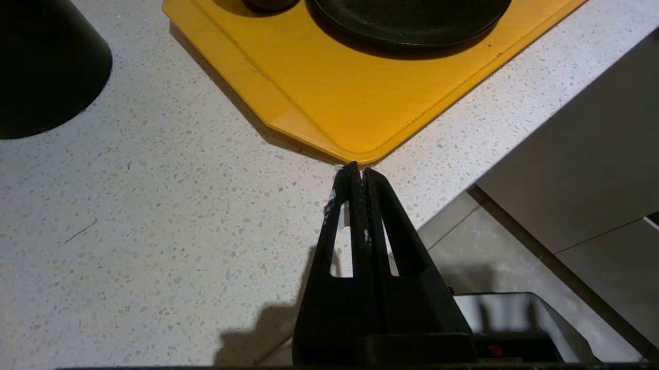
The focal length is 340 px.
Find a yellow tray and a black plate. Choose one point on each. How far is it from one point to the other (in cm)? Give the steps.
Yellow tray: at (348, 99), depth ~ 29.6 cm
Black plate: at (394, 22), depth ~ 32.7 cm
Difference in the image plane ~ 9.6 cm
Depth difference = 32.7 - 29.6 = 3.1 cm
Distance = sqrt(difference in the image plane**2 + depth difference**2) = sqrt(9.6**2 + 3.1**2) = 10.1 cm
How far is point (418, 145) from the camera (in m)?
0.28
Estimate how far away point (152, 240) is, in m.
0.25
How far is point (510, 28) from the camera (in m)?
0.33
